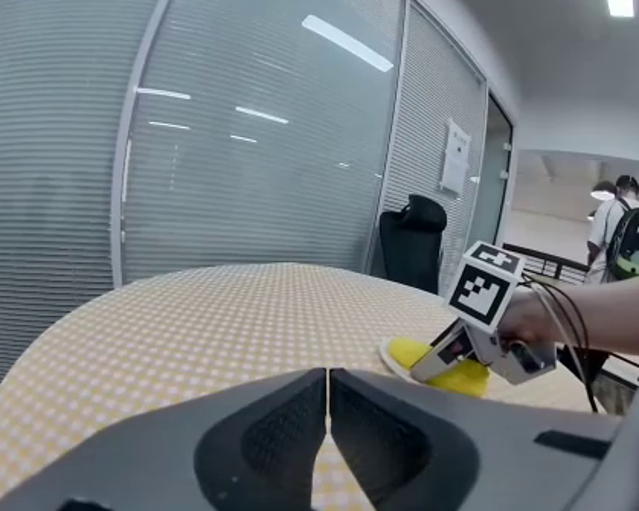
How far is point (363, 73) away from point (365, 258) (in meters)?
0.899

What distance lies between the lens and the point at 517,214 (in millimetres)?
2766

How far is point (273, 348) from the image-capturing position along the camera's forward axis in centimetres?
33.6

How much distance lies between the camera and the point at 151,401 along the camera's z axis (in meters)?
0.189

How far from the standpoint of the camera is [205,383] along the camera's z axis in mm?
238

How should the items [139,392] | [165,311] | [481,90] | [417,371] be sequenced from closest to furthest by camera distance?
1. [139,392]
2. [417,371]
3. [165,311]
4. [481,90]

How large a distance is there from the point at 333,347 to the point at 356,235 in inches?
31.44

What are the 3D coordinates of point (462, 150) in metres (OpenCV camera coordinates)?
(1.015, -0.749, 1.404)

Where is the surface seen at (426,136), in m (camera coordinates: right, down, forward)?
(0.625, -0.699, 1.198)

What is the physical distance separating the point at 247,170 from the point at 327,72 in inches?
21.26

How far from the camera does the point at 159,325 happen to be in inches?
12.81

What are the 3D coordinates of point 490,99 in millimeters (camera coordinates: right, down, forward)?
(1587, -1453, 1619)

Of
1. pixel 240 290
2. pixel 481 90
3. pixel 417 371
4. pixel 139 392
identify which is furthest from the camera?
pixel 481 90

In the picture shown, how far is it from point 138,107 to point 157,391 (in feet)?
2.604

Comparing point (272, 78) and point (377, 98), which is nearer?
point (272, 78)

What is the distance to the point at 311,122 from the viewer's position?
845mm

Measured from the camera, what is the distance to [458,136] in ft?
4.424

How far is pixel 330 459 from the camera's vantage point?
17.2 centimetres

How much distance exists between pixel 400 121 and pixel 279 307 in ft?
3.678

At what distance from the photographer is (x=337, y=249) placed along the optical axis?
3.527 feet

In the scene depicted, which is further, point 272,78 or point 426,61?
point 426,61

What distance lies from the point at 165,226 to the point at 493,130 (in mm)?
2794

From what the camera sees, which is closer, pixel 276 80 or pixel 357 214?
pixel 276 80
